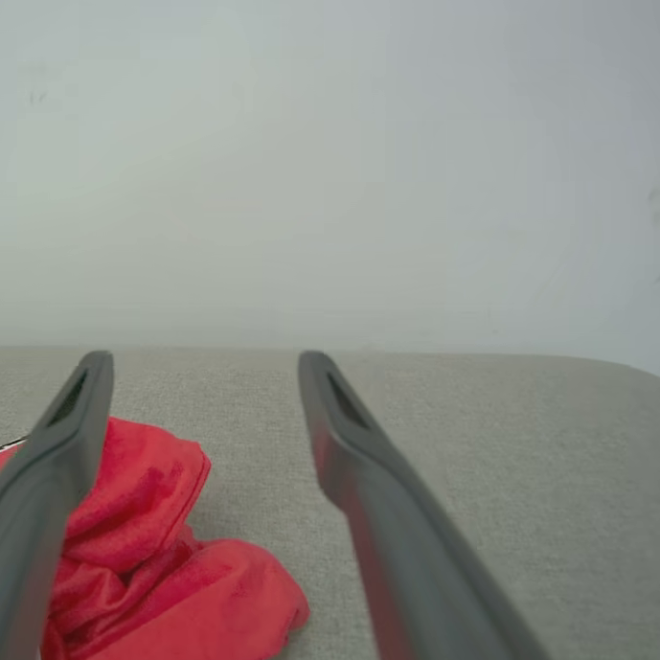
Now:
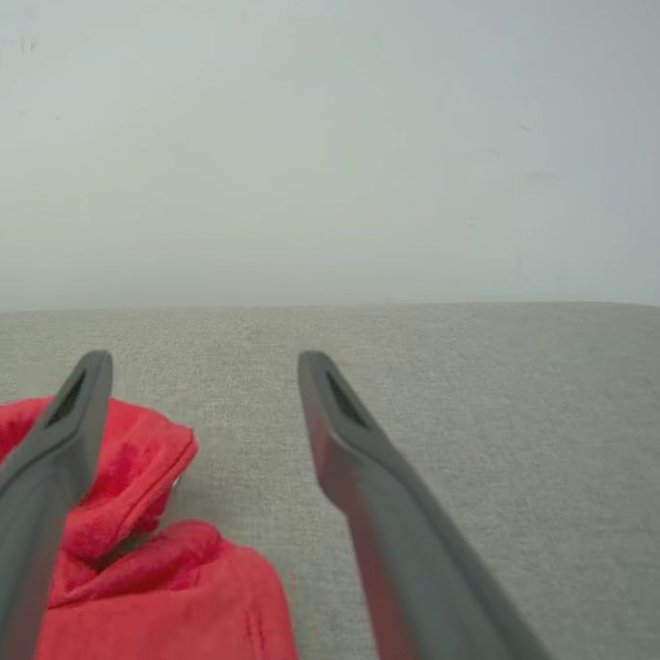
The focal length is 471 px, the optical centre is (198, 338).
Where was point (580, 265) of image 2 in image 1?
[544, 321]
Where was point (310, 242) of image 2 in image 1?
[294, 291]
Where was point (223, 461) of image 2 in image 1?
[206, 497]
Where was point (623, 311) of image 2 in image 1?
[579, 366]
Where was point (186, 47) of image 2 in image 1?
[184, 110]
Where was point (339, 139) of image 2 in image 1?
[322, 198]
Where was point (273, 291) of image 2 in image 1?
[258, 335]
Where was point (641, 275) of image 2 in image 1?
[601, 331]
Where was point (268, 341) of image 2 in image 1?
[252, 384]
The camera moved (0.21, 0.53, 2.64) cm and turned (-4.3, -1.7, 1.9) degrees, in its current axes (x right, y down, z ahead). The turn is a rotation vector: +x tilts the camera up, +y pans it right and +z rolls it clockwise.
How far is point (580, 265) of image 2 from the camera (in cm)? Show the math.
Same point in image 1: (544, 321)
Lens distortion: too large to triangulate
Depth by eye ≈ 53.6 cm
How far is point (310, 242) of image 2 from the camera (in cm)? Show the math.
Same point in image 1: (294, 291)
Lens distortion: small
Without the rotation = (294, 291) rotated by (4.3, 1.7, -1.9) degrees = (308, 251)
Shift in y = 251 − 242 = 9 px, too small to triangulate
Depth by eye ≈ 57.4 cm
